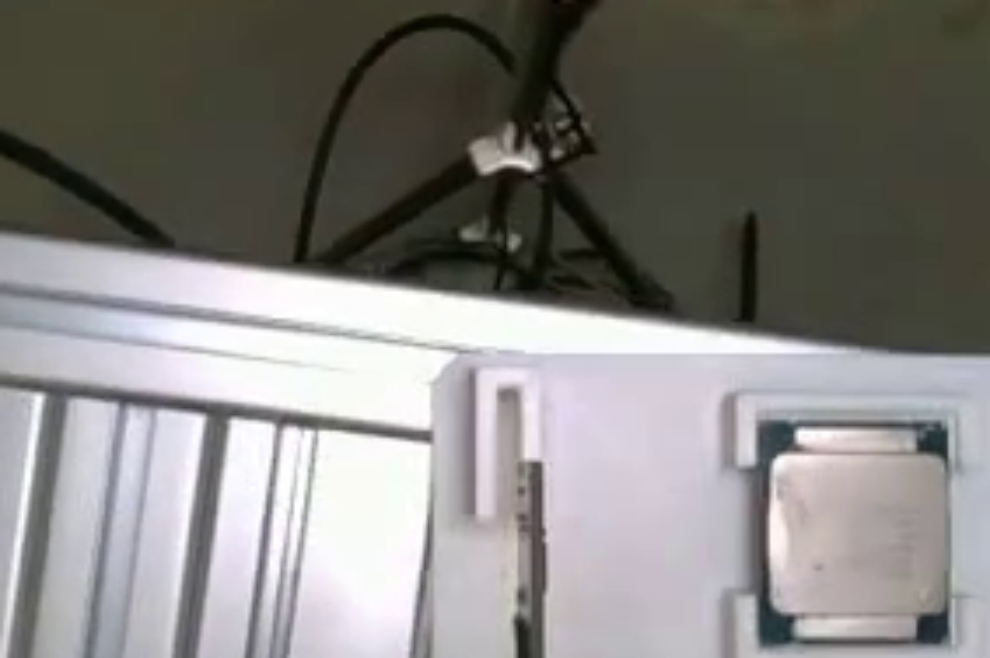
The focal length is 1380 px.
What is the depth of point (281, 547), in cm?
33.9
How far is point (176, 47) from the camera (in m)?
1.216
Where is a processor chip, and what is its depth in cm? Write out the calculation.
Pixel: (855, 551)
Edges: (855, 425), (855, 642)
Apparent size = 642 - 425 = 217 px
Physical size ~ 5.1 cm
Distance = focal length * physical size / apparent size = 1380 * 5.1 / 217 = 32.4 cm
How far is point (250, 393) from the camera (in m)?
0.340
